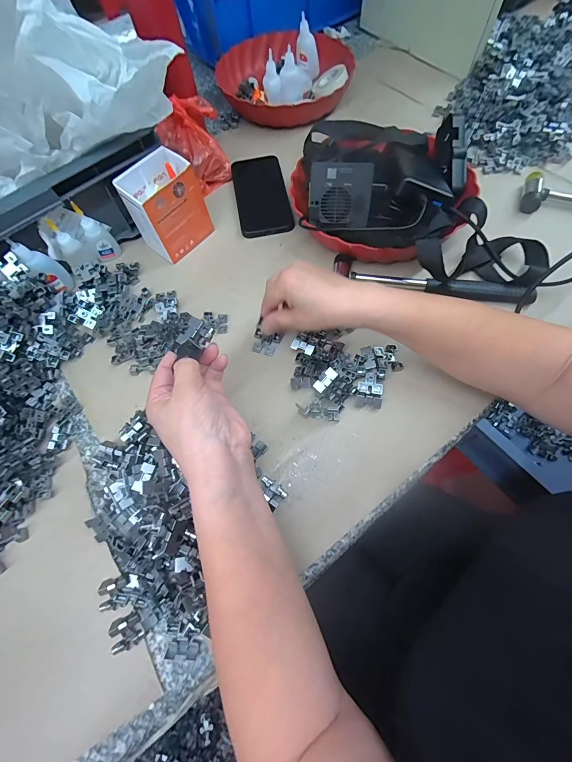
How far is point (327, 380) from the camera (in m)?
0.347
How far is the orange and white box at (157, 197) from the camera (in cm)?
44.7
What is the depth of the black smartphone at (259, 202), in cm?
51.2
